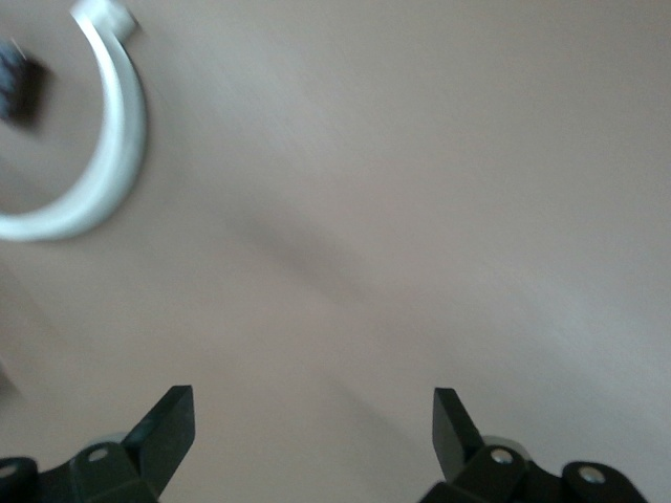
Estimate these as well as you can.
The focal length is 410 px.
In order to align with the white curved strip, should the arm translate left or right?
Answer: Left
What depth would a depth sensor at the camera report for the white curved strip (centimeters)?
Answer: 25.5cm
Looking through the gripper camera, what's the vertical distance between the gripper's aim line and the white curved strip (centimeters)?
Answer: 20.2cm up
